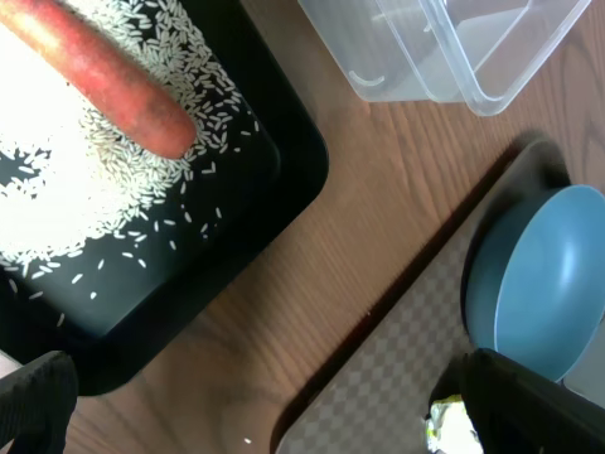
Input: The pale blue bowl located at x=542, y=265 is the target. Which way does the black tray located at x=114, y=338 have to move in the image to reach it, right or left?
Output: right
Input: Which side is the carrot on compared to the pale blue bowl located at x=542, y=265 in the image, right or left?
Output: left
Input: Can you tell whether the pale blue bowl located at x=542, y=265 is farther from the camera or closer to it than the carrot?
Output: farther
